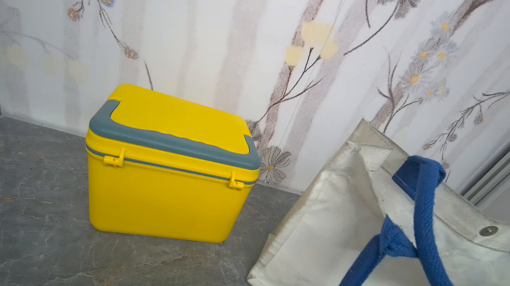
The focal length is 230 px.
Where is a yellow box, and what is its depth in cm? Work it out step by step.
Location: (173, 158)
Edges: (88, 155), (258, 172)
Size in pixels = sqrt((258 - 88)**2 + (172 - 155)**2) = 171 px
True size ~ 20.4 cm
Distance from the camera = focal length * true size / size in pixels = 230 * 20.4 / 171 = 27.4 cm
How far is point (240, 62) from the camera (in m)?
0.469
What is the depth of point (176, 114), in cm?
32.9
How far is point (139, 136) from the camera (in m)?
0.263
